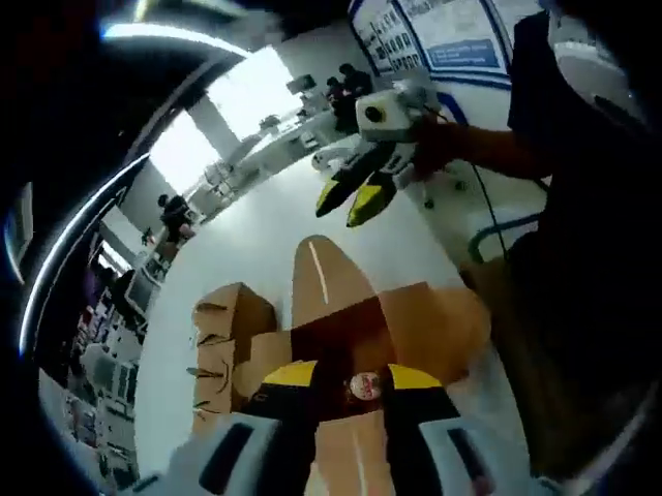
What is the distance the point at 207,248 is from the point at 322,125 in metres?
2.11

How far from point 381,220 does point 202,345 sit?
0.36 meters

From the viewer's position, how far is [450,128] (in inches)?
9.83

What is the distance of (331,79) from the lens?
2.74 metres

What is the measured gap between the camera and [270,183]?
0.83 m

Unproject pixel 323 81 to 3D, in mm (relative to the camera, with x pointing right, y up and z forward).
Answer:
(-449, 3476, 2974)

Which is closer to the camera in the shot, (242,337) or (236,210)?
(242,337)

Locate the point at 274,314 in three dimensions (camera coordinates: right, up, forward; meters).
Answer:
(-0.124, -0.082, 0.354)

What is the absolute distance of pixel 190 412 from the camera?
0.975 ft

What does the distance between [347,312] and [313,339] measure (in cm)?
5.4

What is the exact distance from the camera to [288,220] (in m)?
0.54

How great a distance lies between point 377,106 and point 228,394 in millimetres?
368

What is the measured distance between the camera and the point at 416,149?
21.2 centimetres

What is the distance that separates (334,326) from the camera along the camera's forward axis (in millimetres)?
217

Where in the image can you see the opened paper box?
[362,320]

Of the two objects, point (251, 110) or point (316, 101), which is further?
point (251, 110)

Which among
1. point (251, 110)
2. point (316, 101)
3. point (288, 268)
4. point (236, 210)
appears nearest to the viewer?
point (288, 268)

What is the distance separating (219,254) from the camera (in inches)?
24.99
